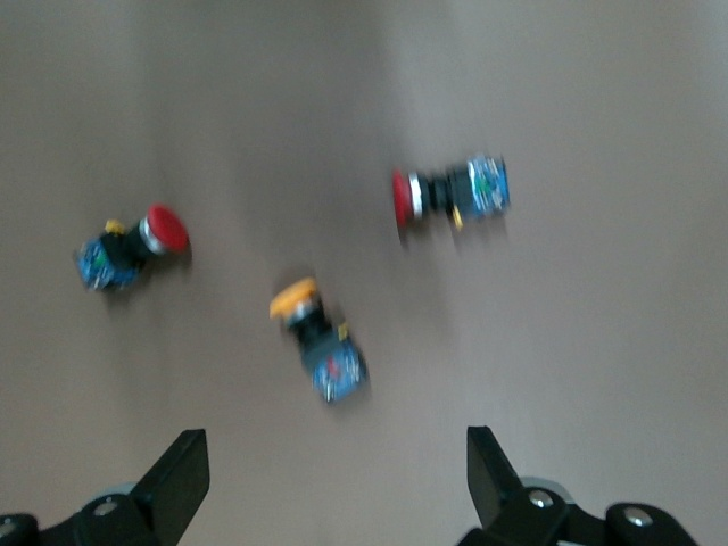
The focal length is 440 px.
distance from camera to the point at (123, 137) (m) = 0.37
depth to the yellow-capped button (m) = 0.30
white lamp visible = 0
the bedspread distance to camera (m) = bedspread not visible
